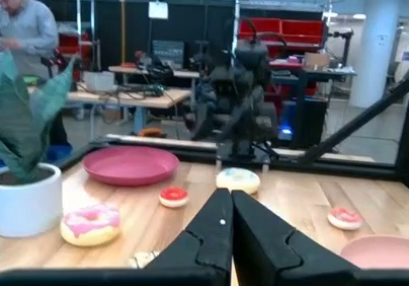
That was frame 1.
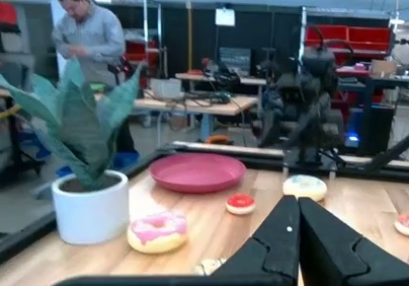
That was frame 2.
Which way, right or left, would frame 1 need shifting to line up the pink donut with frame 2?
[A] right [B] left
[A] right
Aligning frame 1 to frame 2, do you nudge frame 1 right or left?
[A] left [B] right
[B] right
